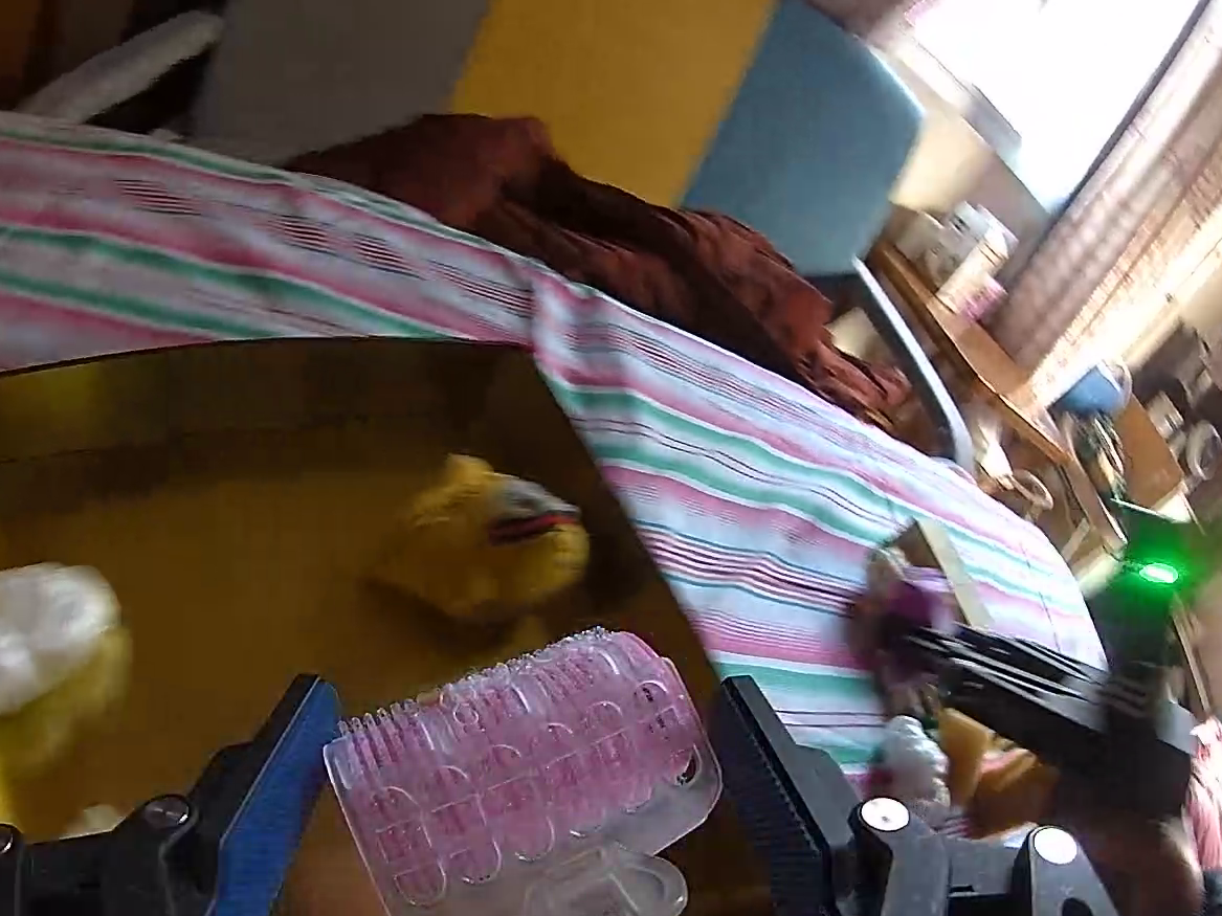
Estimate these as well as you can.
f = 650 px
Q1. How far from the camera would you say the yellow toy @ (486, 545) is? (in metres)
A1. around 0.232 m

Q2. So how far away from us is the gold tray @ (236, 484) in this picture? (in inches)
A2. around 9.9 in

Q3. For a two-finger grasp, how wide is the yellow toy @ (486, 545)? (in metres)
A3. around 0.066 m

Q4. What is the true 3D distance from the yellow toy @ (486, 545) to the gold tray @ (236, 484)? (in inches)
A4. around 4.3 in

